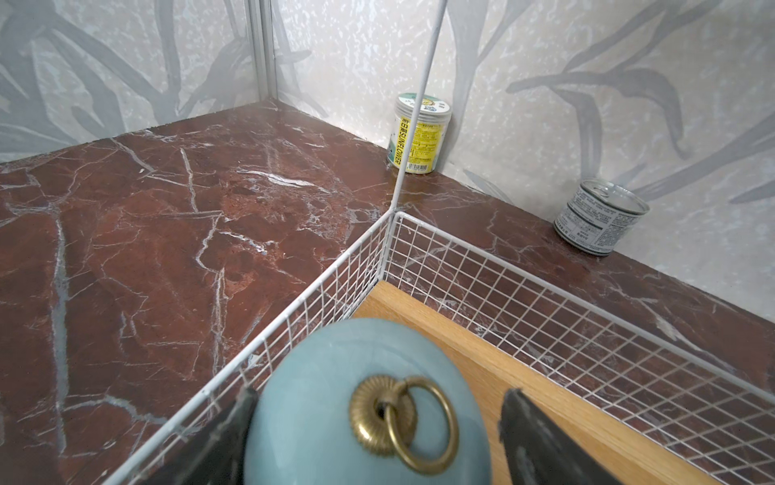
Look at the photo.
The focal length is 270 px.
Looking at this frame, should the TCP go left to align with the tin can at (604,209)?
no
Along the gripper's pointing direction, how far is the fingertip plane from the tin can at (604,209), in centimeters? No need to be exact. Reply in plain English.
The gripper's remaining advance to be level with the tin can at (604,209) is 24 centimeters.
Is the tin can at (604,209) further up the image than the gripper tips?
Yes.
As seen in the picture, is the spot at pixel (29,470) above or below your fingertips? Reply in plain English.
In the picture, the spot at pixel (29,470) is below the fingertips.
